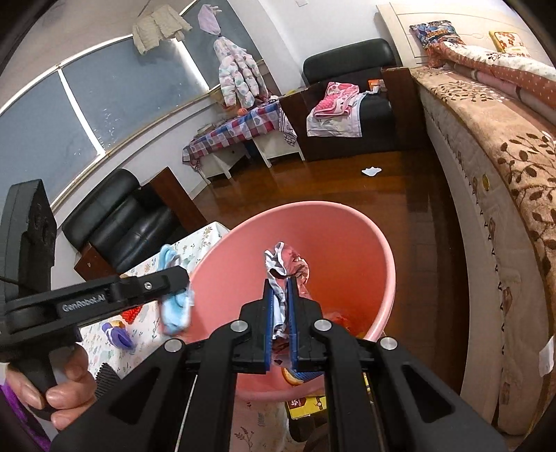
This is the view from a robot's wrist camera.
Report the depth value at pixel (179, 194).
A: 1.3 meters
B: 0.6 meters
A
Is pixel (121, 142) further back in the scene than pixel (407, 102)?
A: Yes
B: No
A
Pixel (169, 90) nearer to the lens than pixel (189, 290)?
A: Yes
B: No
B
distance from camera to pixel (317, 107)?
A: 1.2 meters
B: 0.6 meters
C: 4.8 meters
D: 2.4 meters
A
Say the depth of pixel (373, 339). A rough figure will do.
0.1 meters
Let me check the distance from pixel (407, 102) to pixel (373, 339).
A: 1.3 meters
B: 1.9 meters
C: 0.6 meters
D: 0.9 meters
A
